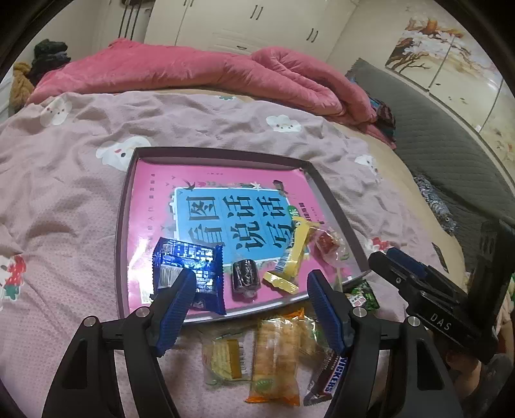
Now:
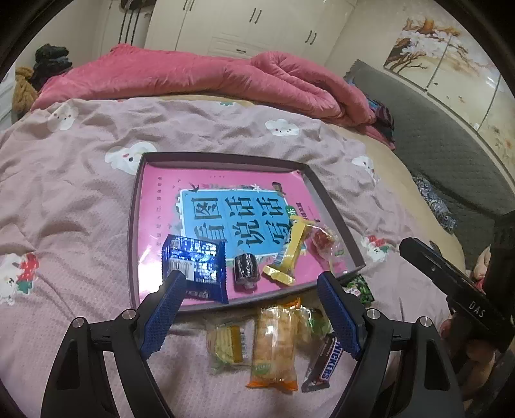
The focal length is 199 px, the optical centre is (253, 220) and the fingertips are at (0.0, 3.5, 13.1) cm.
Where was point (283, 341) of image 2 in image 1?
[286, 356]
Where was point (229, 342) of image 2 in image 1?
[226, 357]
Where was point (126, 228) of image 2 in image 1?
[115, 229]
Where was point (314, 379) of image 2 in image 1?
[317, 393]
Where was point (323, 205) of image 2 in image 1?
[327, 206]
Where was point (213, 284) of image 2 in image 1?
[209, 294]
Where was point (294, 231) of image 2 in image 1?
[297, 234]
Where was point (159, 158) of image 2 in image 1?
[153, 154]
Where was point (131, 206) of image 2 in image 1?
[121, 205]
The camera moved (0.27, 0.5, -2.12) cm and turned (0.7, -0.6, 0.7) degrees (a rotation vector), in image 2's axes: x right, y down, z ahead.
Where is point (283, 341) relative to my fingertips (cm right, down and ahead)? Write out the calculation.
In image 1: (286, 356)
Lens distortion: too large to triangulate
Estimated depth ~ 16.5 cm
Right of the camera ~ 2.9 cm
Down from the camera ~ 11.8 cm
Offset = (right, down, depth) - fingertips = (2.9, 11.8, 16.5) - (0.0, 3.5, 13.1) = (2.9, 8.3, 3.4) cm
Is that point where the fingertips would close? no
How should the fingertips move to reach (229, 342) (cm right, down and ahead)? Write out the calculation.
In image 1: (226, 357)
Lens distortion: too large to triangulate
Estimated depth ~ 15.5 cm
Right of the camera ~ -2.2 cm
Down from the camera ~ 11.1 cm
Offset = (right, down, depth) - fingertips = (-2.2, 11.1, 15.5) - (0.0, 3.5, 13.1) = (-2.2, 7.6, 2.4) cm
Is that point where the fingertips would close? no
